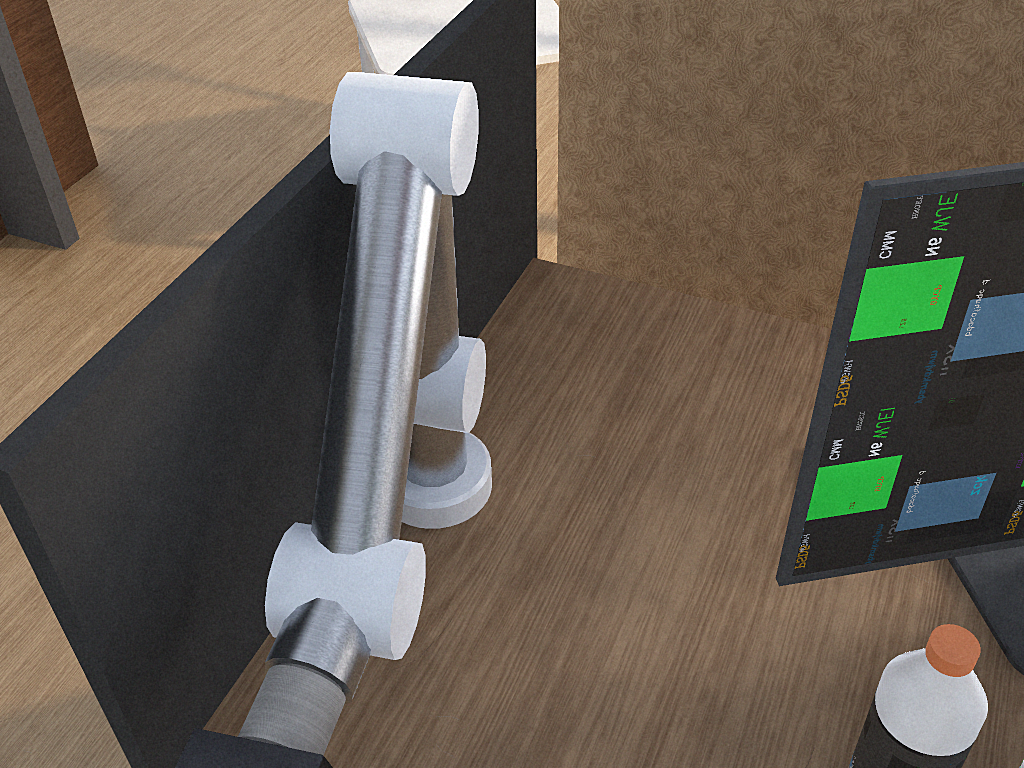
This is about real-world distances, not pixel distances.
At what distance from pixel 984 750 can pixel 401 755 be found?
0.439 m

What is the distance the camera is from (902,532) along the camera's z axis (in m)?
0.846

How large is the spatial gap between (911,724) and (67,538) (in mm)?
534

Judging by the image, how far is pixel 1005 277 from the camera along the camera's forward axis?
686mm

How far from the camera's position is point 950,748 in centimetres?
71.2

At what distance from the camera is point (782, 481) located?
1044 millimetres

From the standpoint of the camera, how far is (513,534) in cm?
100.3

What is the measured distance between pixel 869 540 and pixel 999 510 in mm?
103

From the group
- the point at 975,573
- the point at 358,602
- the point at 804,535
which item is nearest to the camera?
the point at 358,602

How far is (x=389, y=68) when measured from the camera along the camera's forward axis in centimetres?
224.7

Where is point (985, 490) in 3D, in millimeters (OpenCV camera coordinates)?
(352, 79, 830)

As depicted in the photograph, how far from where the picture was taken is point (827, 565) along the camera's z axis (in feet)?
2.813

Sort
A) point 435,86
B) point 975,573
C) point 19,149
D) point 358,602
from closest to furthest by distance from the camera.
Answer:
1. point 358,602
2. point 435,86
3. point 975,573
4. point 19,149

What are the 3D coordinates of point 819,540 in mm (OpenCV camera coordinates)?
(230, 117, 834)

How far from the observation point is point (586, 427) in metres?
1.102

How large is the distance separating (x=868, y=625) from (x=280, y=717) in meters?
0.500

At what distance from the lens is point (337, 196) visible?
84.6 centimetres

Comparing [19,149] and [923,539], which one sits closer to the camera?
[923,539]

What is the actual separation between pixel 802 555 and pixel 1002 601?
0.212m

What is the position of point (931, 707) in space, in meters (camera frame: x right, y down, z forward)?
(0.264, 0.204, 0.703)

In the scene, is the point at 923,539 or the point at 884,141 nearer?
the point at 923,539

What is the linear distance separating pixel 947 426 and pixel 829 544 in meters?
0.130

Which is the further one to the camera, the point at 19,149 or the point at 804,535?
the point at 19,149
